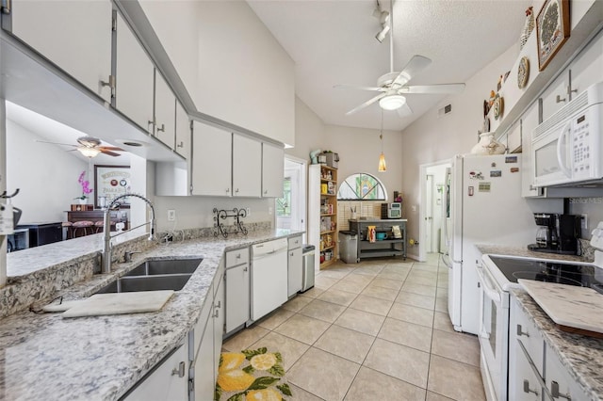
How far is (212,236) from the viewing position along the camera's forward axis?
267 cm

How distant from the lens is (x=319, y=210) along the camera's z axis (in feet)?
14.6

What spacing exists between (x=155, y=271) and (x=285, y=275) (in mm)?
1453

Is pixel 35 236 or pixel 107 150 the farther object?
pixel 107 150

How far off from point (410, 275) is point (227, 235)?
10.6 ft

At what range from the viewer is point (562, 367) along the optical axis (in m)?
0.73

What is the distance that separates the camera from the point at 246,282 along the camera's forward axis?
91.0 inches

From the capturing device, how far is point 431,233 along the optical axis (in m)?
6.00

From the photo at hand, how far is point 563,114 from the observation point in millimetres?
1310

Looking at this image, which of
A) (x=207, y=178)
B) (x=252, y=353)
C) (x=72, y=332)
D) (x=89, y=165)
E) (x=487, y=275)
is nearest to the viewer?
(x=72, y=332)

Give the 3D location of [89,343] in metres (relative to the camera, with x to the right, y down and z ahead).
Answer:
(-0.61, 0.41, 0.69)

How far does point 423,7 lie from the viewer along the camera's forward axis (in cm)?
231

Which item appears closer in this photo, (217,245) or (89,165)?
(217,245)

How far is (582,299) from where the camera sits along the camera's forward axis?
0.95m

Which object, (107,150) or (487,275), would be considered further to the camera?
(107,150)

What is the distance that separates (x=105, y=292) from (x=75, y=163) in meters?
2.68

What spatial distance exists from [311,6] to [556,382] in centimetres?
307

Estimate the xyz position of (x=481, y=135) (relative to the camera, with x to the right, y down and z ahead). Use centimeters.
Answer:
(188, -68, 248)

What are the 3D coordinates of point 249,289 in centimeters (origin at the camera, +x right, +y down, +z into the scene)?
(-51, 88, 235)

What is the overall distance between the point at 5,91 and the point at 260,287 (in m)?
2.16

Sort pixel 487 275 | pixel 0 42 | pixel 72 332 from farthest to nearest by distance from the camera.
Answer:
pixel 487 275 > pixel 72 332 > pixel 0 42

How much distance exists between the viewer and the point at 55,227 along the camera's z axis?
2.42 meters

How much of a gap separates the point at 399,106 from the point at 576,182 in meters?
1.70
